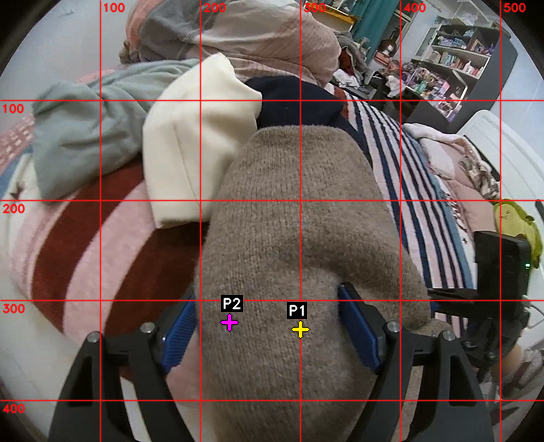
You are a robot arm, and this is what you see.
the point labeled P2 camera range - 9 cm
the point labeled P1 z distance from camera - 9 cm
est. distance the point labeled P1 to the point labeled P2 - 3 cm
